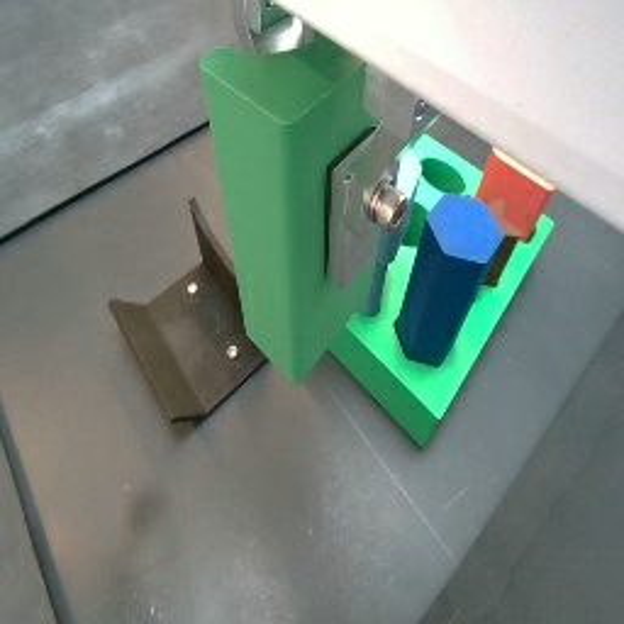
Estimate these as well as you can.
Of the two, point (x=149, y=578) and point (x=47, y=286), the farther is point (x=47, y=286).
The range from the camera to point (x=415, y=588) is 29.1 cm.
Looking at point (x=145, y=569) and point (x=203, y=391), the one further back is point (x=203, y=391).
